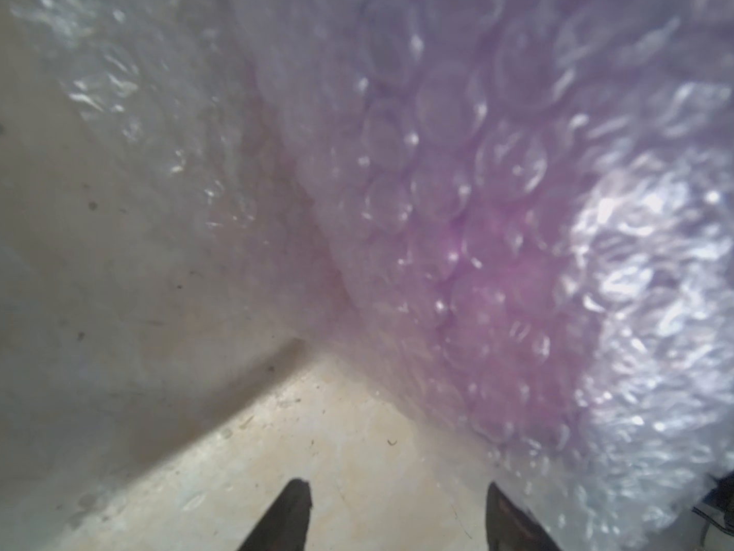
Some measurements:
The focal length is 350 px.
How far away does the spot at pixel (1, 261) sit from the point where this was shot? 0.078m
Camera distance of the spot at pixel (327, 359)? 0.127m
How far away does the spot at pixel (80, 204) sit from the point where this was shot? 0.084m
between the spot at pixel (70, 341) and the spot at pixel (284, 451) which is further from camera the spot at pixel (284, 451)
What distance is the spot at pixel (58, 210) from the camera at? 0.082m
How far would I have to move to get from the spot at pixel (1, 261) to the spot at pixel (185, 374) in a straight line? 0.047m
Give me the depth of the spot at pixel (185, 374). 0.102m
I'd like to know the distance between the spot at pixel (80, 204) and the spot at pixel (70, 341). 0.031m
